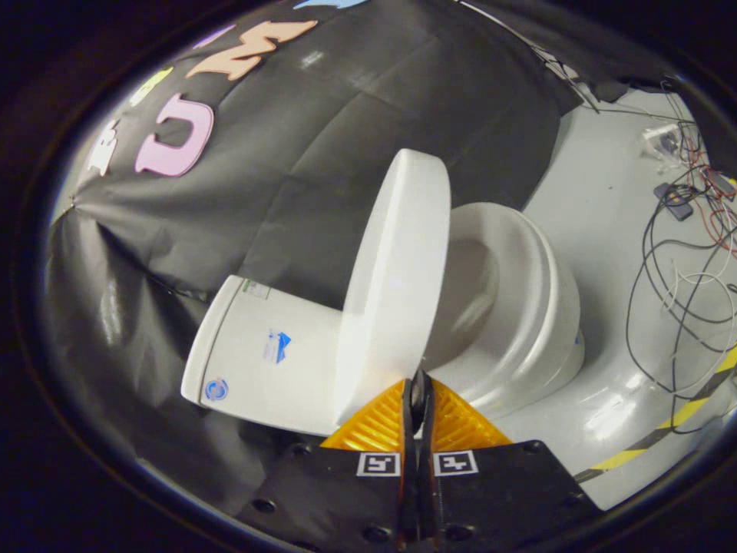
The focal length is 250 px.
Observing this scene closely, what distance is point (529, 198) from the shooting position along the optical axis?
66.9 cm

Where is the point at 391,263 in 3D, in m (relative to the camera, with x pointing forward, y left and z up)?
(0.125, -0.011, 0.007)

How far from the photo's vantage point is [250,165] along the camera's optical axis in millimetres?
559

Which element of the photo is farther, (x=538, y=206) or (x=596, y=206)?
(x=538, y=206)

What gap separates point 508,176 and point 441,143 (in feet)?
0.808

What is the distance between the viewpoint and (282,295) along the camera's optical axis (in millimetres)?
534

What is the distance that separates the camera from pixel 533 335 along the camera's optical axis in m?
0.167

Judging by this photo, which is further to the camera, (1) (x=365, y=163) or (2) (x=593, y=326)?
(1) (x=365, y=163)

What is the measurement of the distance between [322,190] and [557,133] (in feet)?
2.883

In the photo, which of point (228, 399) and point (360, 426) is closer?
point (360, 426)

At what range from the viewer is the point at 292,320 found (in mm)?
492

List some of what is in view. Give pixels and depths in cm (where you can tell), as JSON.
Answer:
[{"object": "bowl", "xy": [544, 361], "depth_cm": 17.1}, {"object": "white cistern", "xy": [268, 349], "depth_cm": 42.1}, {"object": "toilet lid", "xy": [397, 276], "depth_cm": 12.4}, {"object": "seat ring", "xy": [537, 269]}]

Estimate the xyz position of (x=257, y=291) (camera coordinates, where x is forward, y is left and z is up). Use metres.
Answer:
(0.511, 0.244, -0.034)

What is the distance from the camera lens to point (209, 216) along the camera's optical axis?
0.619m

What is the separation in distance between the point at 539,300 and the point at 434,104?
0.630 metres

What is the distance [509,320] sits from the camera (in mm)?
187

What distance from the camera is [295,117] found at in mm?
498

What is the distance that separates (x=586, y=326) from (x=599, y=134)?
827mm
